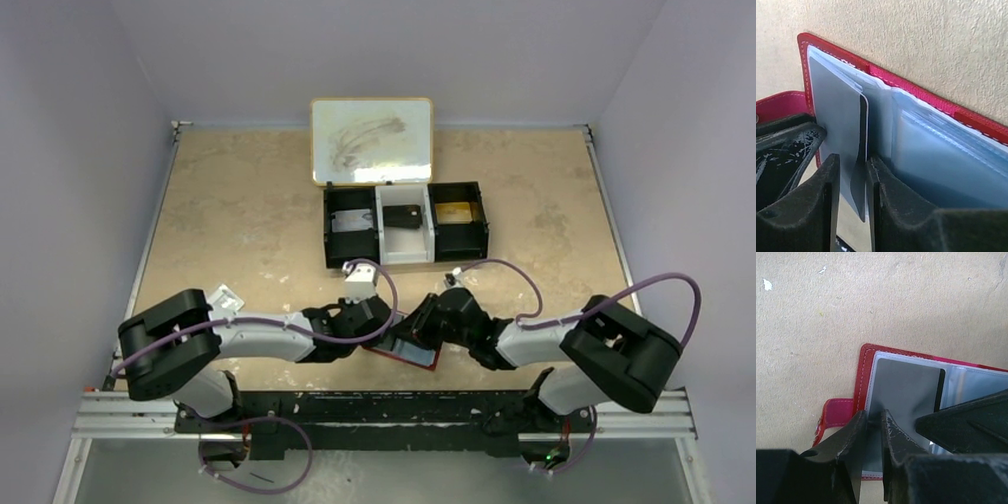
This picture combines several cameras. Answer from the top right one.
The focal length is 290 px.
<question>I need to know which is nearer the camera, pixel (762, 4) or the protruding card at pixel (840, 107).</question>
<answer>protruding card at pixel (840, 107)</answer>
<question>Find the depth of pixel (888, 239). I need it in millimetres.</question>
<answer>66</answer>
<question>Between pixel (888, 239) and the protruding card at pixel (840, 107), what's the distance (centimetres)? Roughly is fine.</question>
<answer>9</answer>
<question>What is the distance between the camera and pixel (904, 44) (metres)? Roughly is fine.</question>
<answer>0.10</answer>
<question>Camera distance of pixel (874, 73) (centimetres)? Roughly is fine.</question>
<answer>12</answer>
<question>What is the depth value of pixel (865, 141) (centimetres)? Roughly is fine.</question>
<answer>14</answer>
